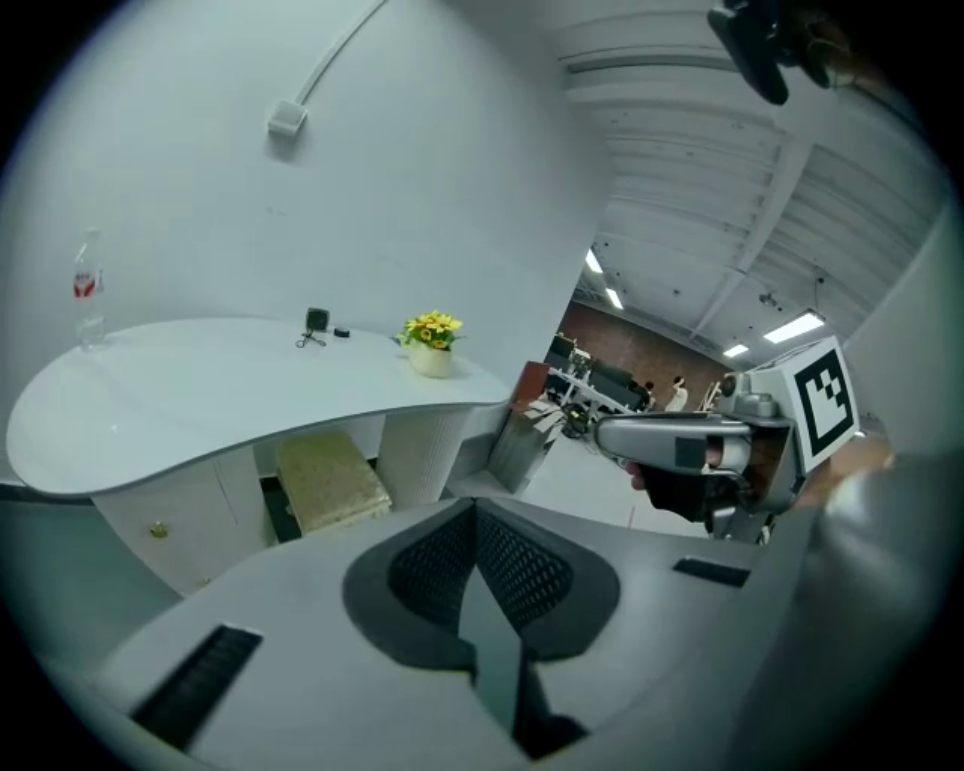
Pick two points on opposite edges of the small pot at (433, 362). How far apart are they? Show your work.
Physical size ≈ 10.8 cm
Opposite edges: (410, 360), (451, 360)
Size in pixels = 451 - 410 = 41 px
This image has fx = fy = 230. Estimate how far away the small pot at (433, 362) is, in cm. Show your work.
Depth = focal length × physical size / size in pixels = 230 × 10.8 / 41 = 60.6 cm
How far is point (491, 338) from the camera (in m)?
1.301
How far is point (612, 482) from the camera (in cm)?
245.5
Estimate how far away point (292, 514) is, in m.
0.710
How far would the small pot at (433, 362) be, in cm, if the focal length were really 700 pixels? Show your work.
Depth = focal length × physical size / size in pixels = 700 × 10.8 / 41 = 184.4 cm
